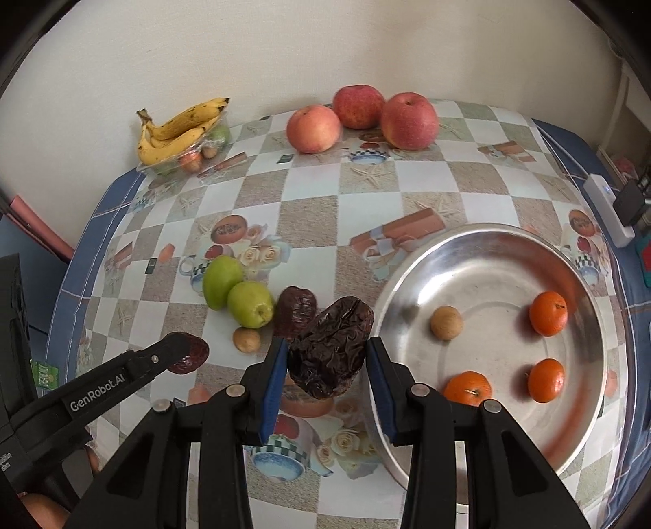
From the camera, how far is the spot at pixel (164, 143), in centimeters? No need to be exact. About 35 centimeters
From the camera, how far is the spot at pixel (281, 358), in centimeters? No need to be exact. About 10 centimeters
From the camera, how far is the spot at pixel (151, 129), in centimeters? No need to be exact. About 34 centimeters
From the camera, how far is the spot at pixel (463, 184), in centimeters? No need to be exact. About 23 centimeters
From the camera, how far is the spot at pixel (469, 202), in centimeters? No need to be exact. About 22 centimeters
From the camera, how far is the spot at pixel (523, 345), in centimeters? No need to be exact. About 16 centimeters
